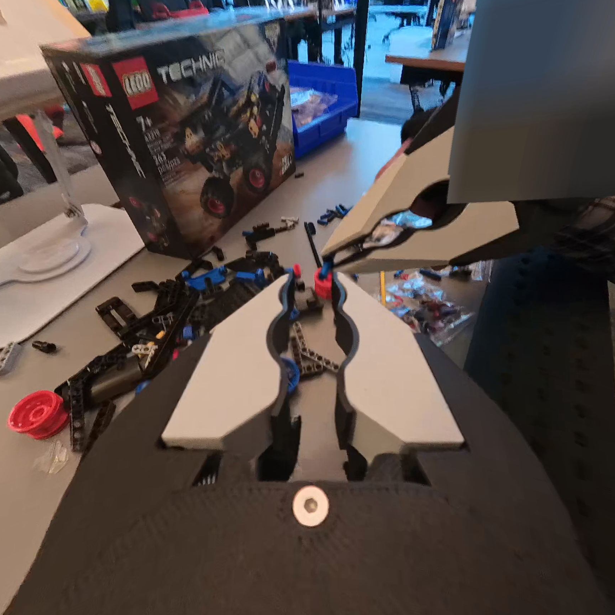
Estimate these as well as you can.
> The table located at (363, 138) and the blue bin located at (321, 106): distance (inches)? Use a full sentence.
The direct distance between the table located at (363, 138) and the blue bin located at (321, 106) works out to 4.0 in.
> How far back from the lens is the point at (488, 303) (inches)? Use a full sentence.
The point at (488, 303) has a depth from the camera of 10.7 in.
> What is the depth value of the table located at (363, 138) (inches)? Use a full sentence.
Measured from the camera, the table located at (363, 138) is 22.8 in away.
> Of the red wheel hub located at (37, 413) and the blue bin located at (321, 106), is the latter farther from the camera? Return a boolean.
true
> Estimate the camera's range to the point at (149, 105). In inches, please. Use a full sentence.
The distance between the camera and the point at (149, 105) comes out to 9.7 in.
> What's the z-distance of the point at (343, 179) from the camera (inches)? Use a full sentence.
The range from the camera to the point at (343, 179) is 18.5 in.
